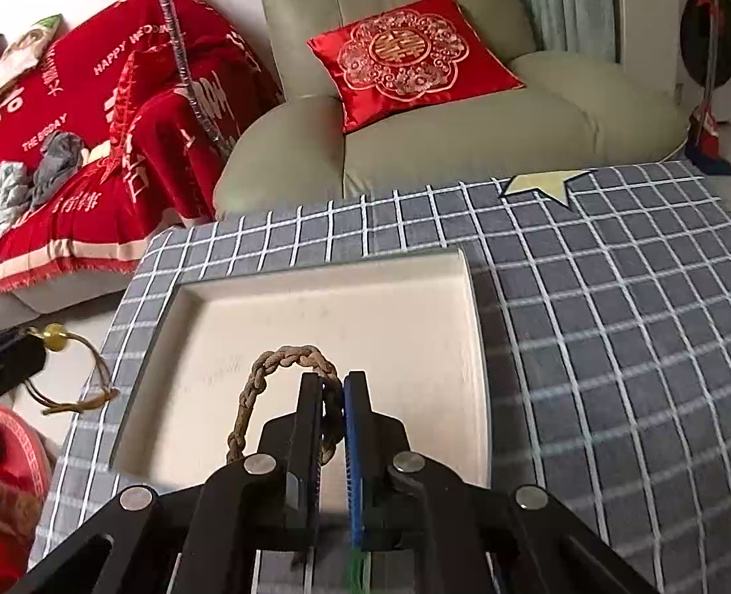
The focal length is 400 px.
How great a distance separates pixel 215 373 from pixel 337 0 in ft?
3.531

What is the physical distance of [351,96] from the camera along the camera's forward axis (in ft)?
2.708

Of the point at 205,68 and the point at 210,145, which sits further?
the point at 205,68

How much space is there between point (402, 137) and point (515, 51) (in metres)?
0.609

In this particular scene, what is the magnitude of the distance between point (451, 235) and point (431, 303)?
0.291 feet

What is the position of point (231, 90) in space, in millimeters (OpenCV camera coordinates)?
(-421, -664, 1117)

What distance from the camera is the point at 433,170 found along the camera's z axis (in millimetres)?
655

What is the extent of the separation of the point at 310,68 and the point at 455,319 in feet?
3.136

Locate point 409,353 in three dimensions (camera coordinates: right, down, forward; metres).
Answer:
(0.035, 0.045, 0.320)

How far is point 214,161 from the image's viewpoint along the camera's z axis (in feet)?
2.743

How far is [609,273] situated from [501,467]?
0.205 meters

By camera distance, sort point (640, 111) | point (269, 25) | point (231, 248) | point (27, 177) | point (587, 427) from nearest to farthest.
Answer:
point (587, 427) < point (231, 248) < point (640, 111) < point (269, 25) < point (27, 177)

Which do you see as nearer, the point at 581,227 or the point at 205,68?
the point at 581,227

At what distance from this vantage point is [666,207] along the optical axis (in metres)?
0.353

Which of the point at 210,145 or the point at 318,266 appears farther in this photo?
the point at 210,145

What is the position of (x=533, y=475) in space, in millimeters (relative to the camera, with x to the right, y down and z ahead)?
(116, 120, 237)

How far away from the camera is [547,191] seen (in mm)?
409

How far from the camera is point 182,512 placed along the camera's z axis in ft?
0.207

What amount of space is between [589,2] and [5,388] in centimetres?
128.1

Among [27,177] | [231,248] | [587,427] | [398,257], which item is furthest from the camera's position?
[27,177]

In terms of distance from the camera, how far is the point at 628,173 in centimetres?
39.9

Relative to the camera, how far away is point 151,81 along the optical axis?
83.9 cm

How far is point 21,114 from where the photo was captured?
110.9cm
